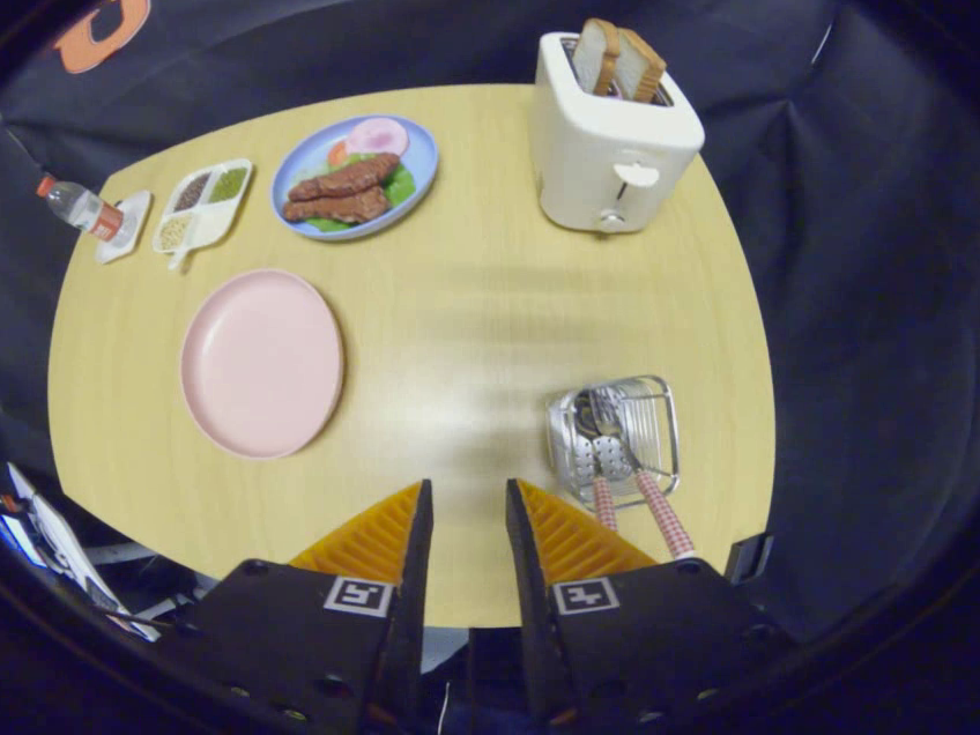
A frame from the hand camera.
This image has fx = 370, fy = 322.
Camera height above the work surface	34.8 centimetres
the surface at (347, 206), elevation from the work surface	4.0 centimetres
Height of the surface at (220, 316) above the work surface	2.1 centimetres
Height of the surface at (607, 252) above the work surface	0.0 centimetres
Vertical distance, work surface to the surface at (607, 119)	17.4 centimetres
